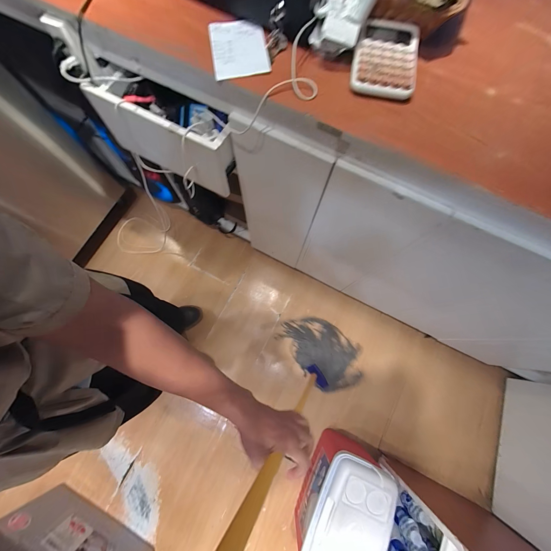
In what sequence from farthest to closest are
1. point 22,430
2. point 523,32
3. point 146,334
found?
1. point 523,32
2. point 22,430
3. point 146,334

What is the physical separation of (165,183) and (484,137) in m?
1.08

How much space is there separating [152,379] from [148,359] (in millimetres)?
32

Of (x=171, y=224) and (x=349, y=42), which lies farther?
(x=171, y=224)

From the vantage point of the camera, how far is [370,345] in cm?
121.0

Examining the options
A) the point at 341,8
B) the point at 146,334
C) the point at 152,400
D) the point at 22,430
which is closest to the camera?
the point at 146,334

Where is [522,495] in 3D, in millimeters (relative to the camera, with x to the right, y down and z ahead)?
(963, 858, 922)

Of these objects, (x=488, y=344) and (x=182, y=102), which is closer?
(x=182, y=102)

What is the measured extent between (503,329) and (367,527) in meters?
0.77

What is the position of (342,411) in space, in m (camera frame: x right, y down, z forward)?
(0.325, 0.655, 1.141)

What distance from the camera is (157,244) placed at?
1314 mm

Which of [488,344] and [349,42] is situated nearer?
[349,42]

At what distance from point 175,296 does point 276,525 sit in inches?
44.75

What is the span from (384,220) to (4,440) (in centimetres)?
82.7

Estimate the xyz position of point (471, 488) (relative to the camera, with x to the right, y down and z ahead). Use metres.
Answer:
(0.875, 0.948, 1.054)

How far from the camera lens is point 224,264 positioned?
130.6 cm

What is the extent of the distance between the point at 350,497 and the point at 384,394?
51.7cm

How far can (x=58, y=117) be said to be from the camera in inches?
33.71

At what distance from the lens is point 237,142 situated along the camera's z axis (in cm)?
56.8

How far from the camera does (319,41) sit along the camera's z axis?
44.0 centimetres

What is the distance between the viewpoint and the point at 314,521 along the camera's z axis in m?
0.79

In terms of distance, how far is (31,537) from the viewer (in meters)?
0.80

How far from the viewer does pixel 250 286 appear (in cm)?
128.1
